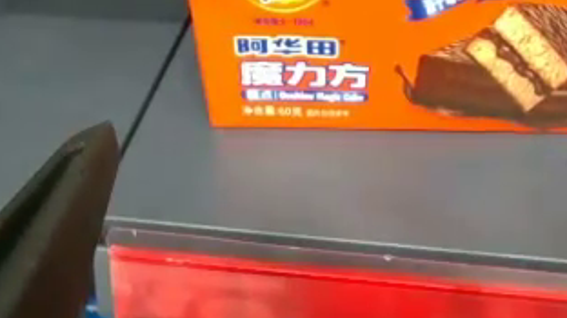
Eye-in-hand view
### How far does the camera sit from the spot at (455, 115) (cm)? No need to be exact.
23

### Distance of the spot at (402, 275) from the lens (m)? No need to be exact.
0.20

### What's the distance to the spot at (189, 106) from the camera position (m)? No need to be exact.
0.26

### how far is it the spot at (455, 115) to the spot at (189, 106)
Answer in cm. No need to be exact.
11

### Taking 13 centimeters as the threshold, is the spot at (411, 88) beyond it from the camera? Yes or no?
yes

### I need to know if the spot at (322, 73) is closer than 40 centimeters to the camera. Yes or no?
yes

